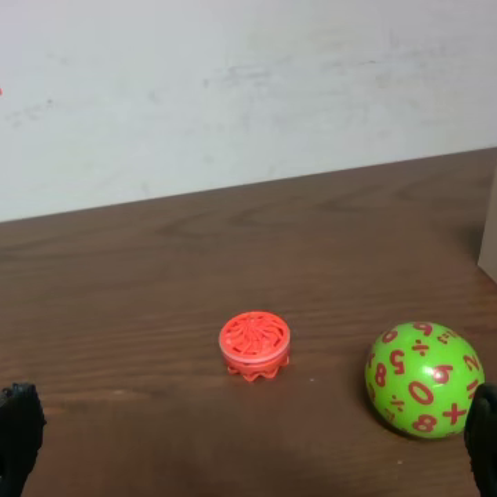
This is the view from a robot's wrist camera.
side shift to align with the ball seen at (425, 374) = Right: 9.5 centimetres
forward gap from the fingertips along the approach axis to the ball seen at (425, 374) = 11.1 centimetres
gripper tip distance to the orange disc seen at (253, 337) = 22.8 centimetres
